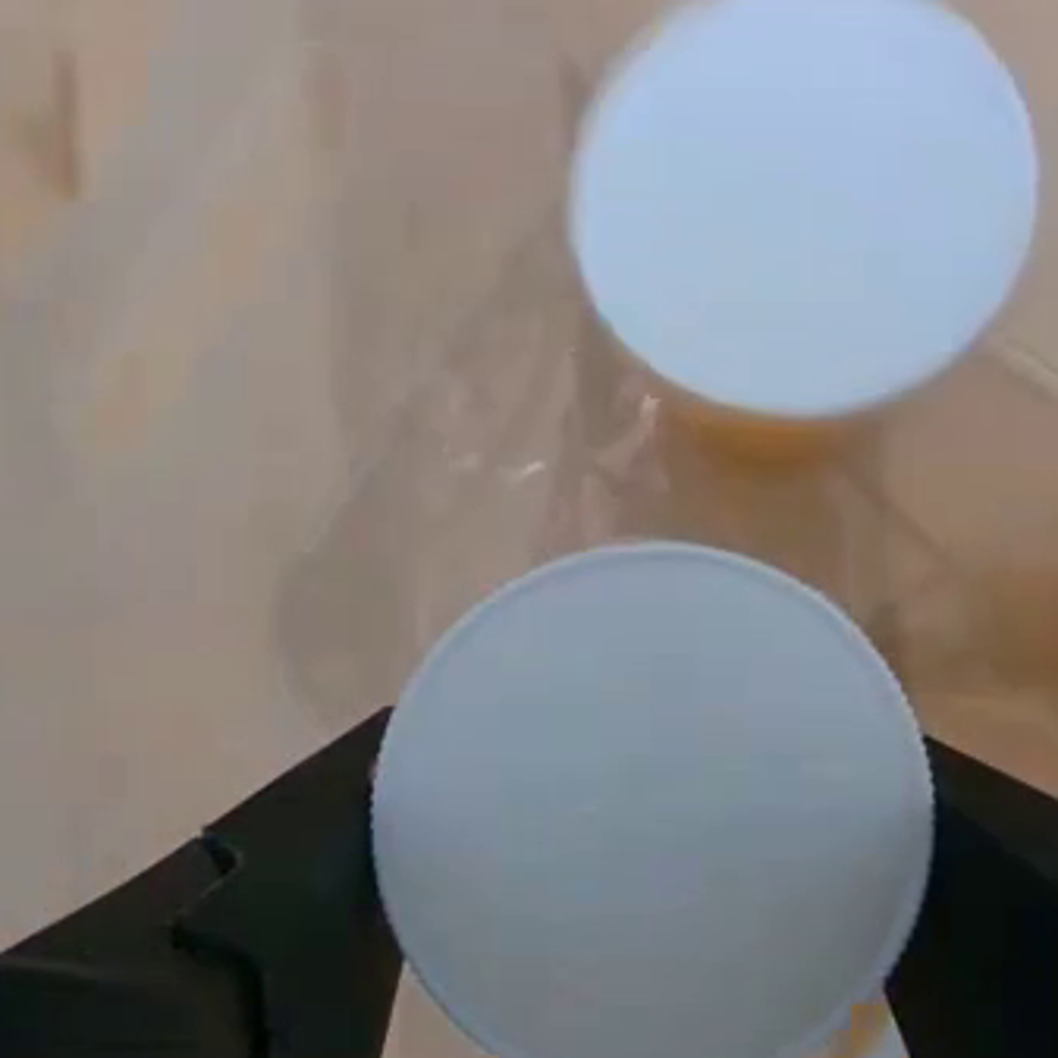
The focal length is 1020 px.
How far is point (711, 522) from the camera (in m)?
0.17
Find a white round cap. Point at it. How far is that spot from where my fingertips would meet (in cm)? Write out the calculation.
Where the fingertips would meet: pixel (643, 748), depth ≈ 10.9 cm
White round cap: pixel (805, 177), depth ≈ 9.9 cm
Ahead = object depth − fingertip depth = 9.9 − 10.9 = -1.0 cm
Right of the fingertips ≈ 1.5 cm
Down from the fingertips ≈ -5.7 cm
Straight-line distance = √(ahead² + right² + down²) = √((-1.0)² + 1.5² + (-5.7)²) = 6.0 cm
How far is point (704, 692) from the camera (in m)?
0.09
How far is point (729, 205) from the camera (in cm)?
10.0
